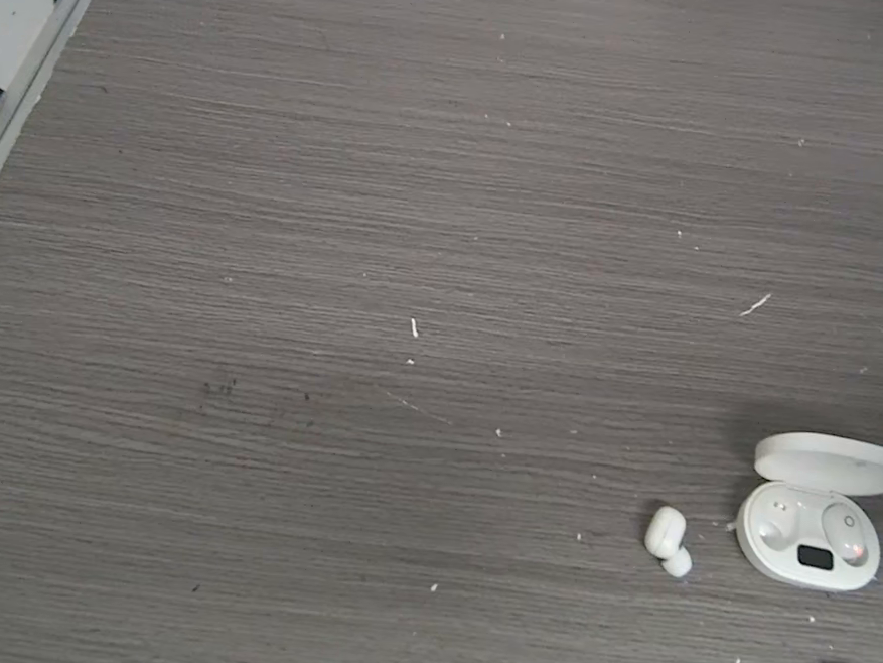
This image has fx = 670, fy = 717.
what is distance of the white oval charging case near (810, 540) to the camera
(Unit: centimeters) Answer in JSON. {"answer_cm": 29.7}
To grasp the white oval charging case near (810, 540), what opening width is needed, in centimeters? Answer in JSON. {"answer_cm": 5.3}
